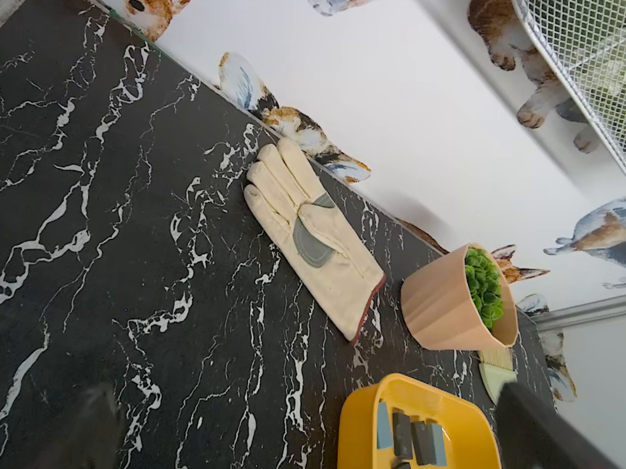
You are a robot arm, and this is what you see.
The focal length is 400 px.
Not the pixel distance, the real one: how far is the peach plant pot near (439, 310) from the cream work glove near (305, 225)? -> 20.8 centimeters.
